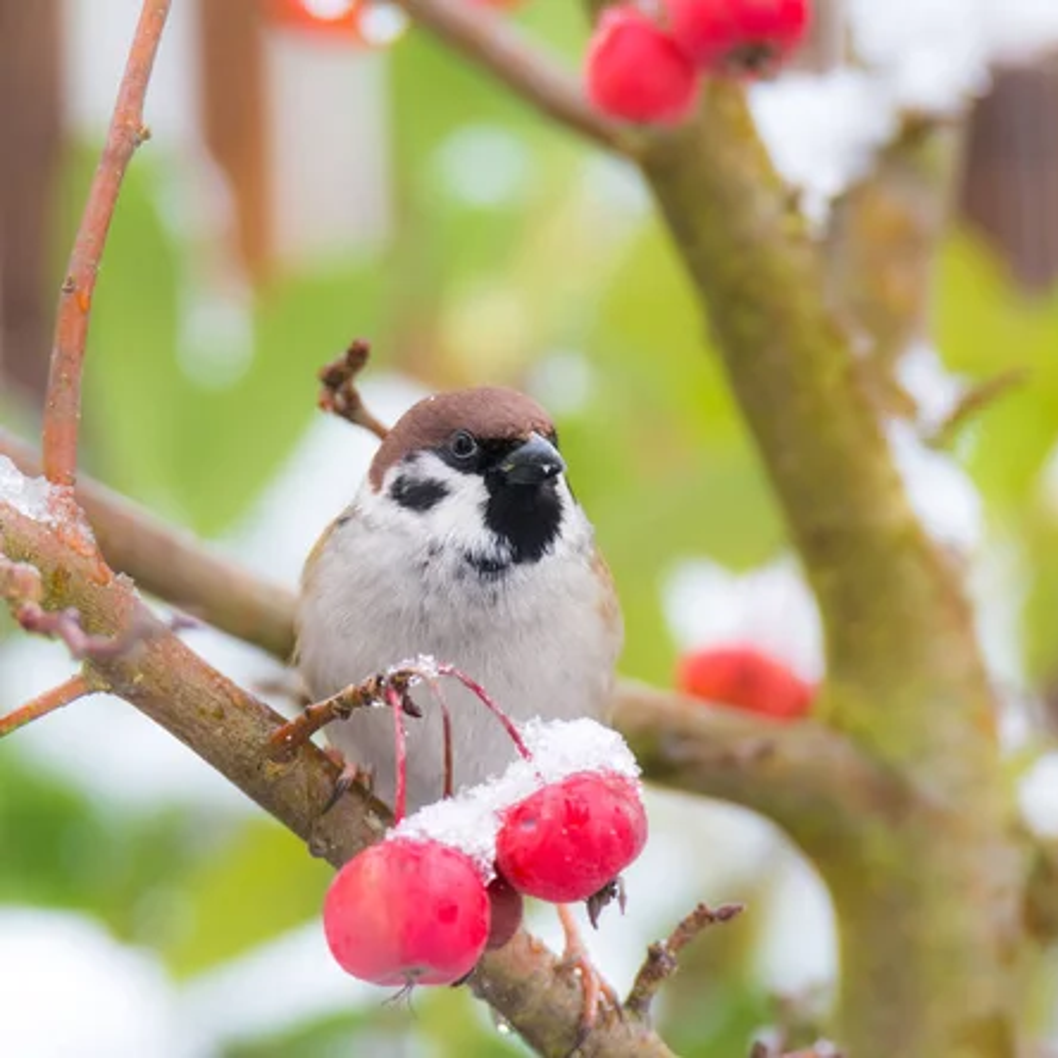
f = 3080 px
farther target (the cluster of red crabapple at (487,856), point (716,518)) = point (716,518)
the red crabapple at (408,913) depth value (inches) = 13.5
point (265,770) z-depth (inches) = 14.2
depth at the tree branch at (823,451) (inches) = 19.5
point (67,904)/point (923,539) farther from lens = point (67,904)
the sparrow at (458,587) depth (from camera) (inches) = 19.3
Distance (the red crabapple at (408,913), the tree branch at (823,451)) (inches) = 6.7
